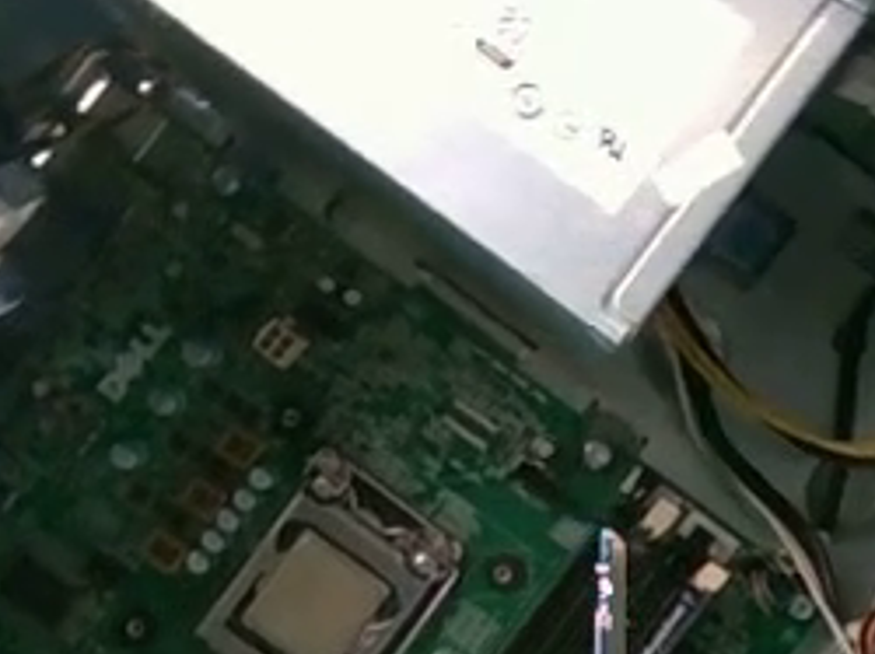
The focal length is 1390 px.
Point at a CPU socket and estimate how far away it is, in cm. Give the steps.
Location: (348, 568)
Edges: (259, 545), (396, 648)
Apparent size = √((396 − 259)² + (648 − 545)²) = 171 px
Real size ≈ 4.8 cm
Distance from the camera = focal length × real size / apparent size = 1390 × 4.8 / 171 = 39.0 cm
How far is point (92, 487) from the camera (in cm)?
39.5
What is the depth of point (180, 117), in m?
0.396
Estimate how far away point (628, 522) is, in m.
0.389
